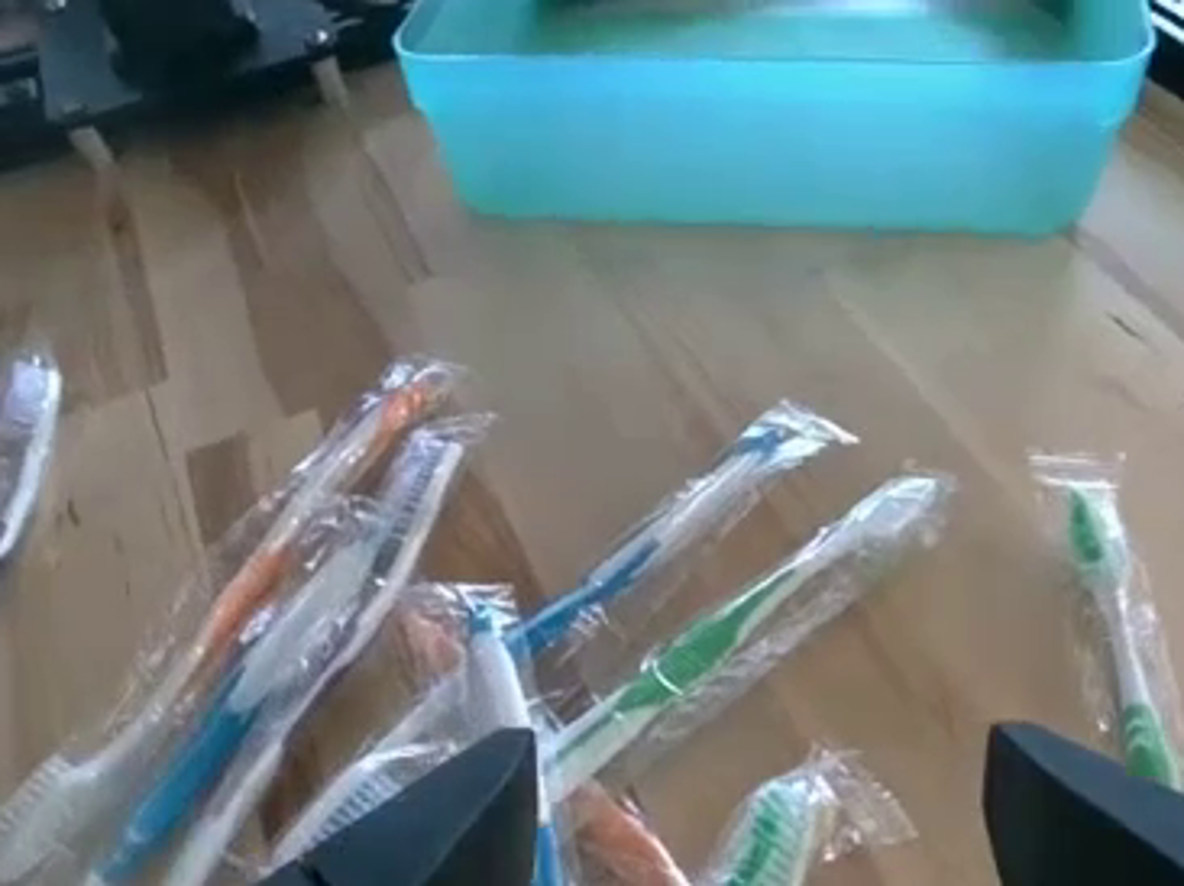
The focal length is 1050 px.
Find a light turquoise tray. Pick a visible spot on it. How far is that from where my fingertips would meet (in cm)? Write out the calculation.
Where the fingertips would meet: at (785, 757), depth ≈ 10.9 cm
Light turquoise tray: at (871, 114), depth ≈ 34.3 cm
Ahead = object depth - fingertip depth = 34.3 - 10.9 = 23.4 cm
Right of the fingertips ≈ 5.1 cm
Down from the fingertips ≈ -17.1 cm
Distance = √(ahead² + right² + down²) = √(23.4² + 5.1² + (-17.1)²) = 29.4 cm
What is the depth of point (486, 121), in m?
0.367
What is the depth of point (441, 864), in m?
0.074
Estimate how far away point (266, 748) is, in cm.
26.0
